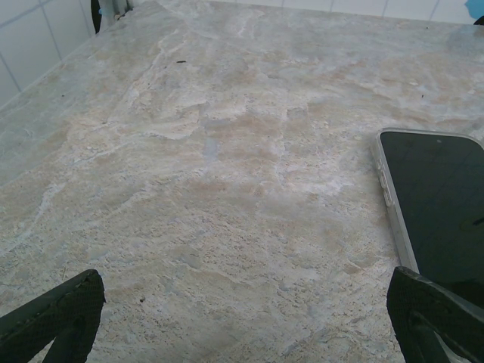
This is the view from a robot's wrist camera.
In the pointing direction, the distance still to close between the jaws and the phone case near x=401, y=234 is 5.7 cm.
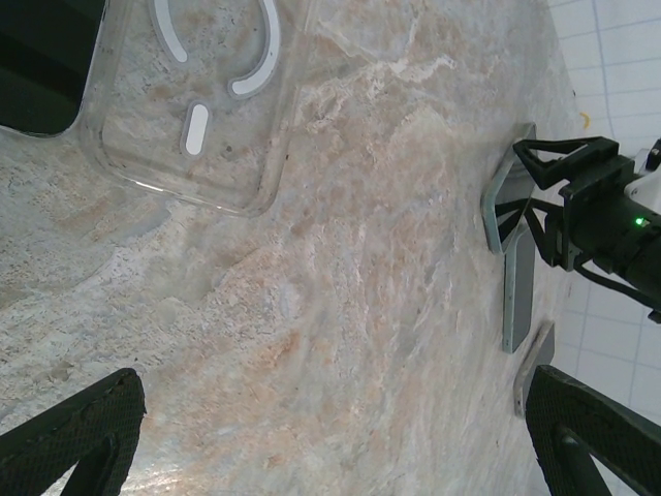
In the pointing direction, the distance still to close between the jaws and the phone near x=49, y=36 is 5.6 cm.
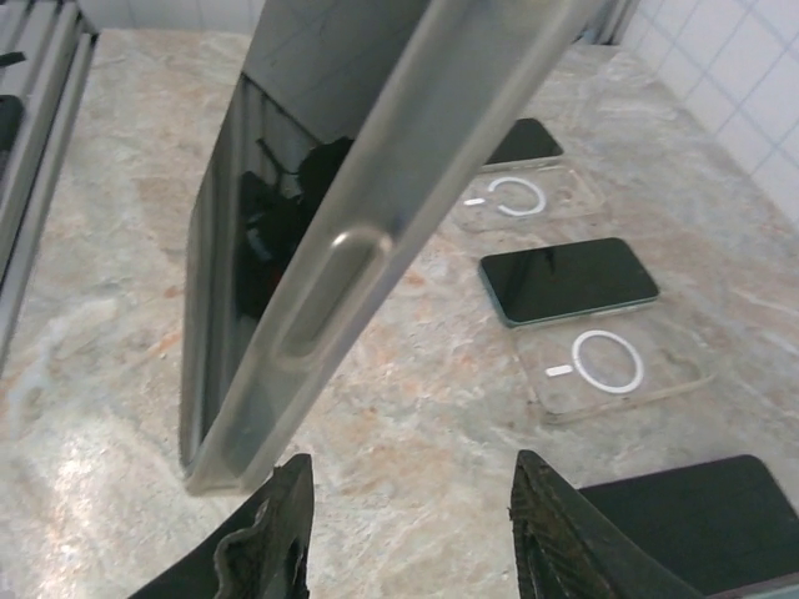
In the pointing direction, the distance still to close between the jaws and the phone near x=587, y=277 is 30.7 cm.
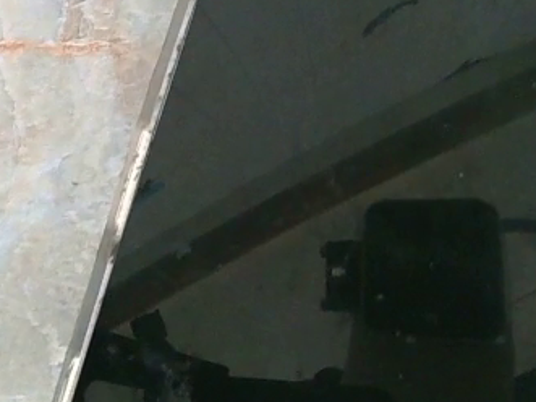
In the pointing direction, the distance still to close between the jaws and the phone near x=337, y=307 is 1.3 cm.
